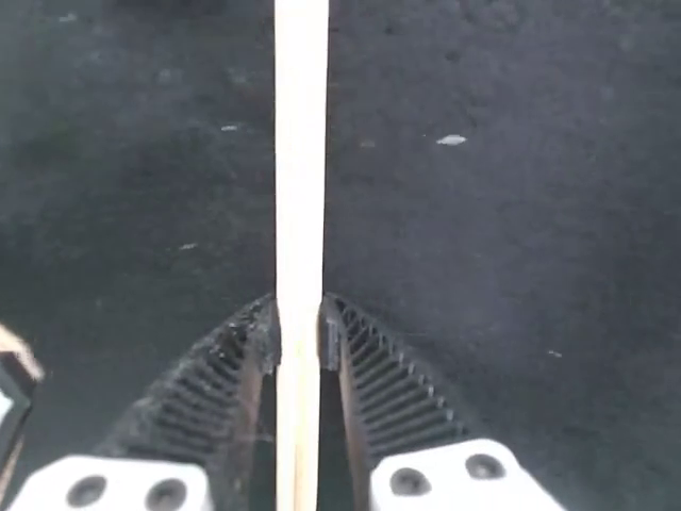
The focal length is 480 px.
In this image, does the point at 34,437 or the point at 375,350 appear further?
the point at 34,437

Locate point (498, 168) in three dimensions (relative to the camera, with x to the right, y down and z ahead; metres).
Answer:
(0.040, -0.019, 0.117)

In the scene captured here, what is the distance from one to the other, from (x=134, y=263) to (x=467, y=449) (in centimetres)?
9.1

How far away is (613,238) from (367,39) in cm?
7.7

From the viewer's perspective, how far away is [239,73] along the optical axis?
0.374ft

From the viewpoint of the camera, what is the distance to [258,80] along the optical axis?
0.114 m

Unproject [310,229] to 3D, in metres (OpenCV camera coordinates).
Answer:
(-0.006, -0.005, 0.121)

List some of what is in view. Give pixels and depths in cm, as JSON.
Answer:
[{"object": "single wooden chopstick", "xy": [299, 160], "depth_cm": 11.8}]

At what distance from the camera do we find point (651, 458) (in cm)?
13.2

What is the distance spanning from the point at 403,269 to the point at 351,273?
0.044ft

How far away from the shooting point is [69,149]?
11.9 centimetres

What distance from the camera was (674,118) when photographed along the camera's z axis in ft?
0.369

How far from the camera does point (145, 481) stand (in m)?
0.073

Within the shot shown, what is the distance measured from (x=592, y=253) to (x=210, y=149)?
0.321 feet

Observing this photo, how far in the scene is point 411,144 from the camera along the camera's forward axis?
0.383 feet

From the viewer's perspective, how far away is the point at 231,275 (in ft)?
0.409
